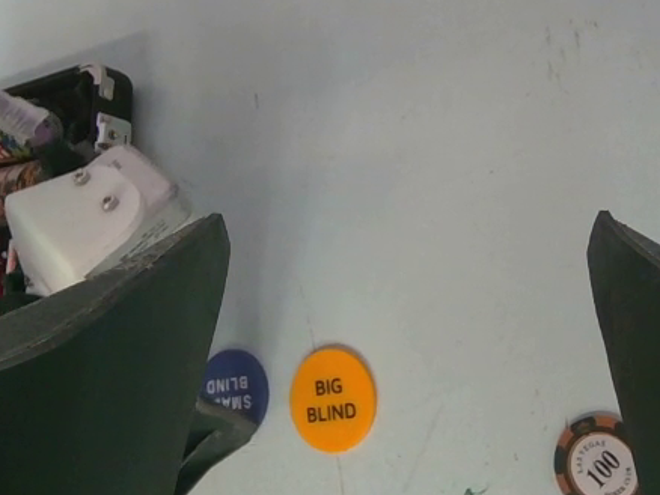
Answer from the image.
### Robot, how far are your fingertips from the orange button at x=333, y=388? Tell me briefly.
The straight-line distance between the gripper tips and the orange button at x=333, y=388 is 7.8 in.

